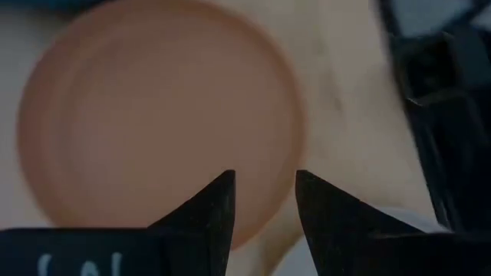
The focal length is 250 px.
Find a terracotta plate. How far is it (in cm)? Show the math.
Location: (161, 106)
Edge pixels: (23, 100), (302, 135)
Size in the image = √((302 − 23)² + (135 − 100)²) = 281 px
Actual size ≈ 17.9 cm
Distance from the camera = focal length × actual size ÷ size in the image = 250 × 17.9 ÷ 281 = 15.9 cm
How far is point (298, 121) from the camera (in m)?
0.178
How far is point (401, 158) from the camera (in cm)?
18.8
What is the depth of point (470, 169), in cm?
18.7
